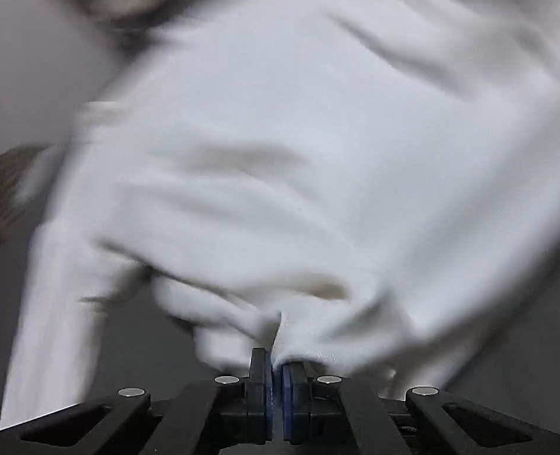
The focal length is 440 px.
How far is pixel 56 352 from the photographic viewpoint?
13.62 inches

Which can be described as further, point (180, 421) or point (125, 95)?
point (125, 95)

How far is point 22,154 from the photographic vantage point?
149.0 centimetres

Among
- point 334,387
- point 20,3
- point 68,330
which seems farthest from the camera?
point 20,3

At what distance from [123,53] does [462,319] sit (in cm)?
182.5

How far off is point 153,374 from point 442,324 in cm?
20.0

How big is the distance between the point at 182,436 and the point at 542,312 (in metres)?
0.171

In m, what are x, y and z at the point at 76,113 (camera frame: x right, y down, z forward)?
(-0.819, -0.470, 1.633)

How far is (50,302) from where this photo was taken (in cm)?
39.3

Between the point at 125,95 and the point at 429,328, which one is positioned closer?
the point at 429,328

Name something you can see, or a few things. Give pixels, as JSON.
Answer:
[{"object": "white long-sleeved shirt", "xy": [335, 152]}]

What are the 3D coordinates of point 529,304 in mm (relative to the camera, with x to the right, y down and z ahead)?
(114, 33, 178)

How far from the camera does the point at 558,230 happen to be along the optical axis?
0.184m

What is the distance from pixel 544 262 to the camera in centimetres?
18.2

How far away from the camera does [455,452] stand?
68 mm

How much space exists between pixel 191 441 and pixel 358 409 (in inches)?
1.34

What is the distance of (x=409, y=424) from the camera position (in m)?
0.086

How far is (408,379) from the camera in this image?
6.64 inches
